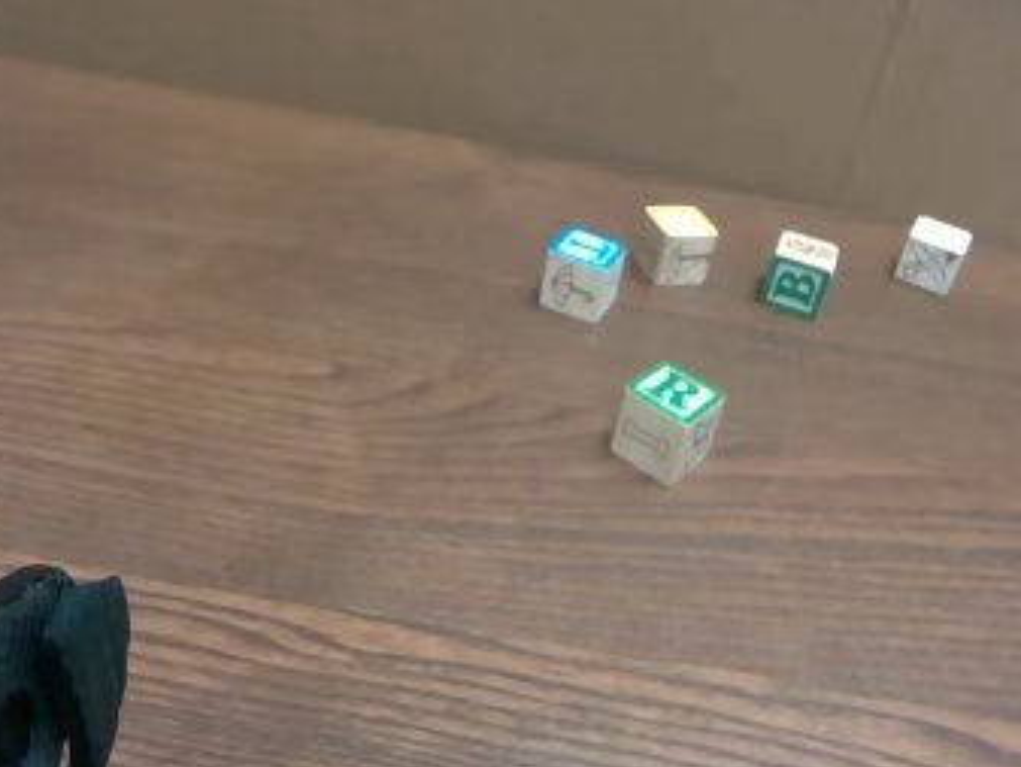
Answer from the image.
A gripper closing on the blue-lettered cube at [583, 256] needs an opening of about 3cm.
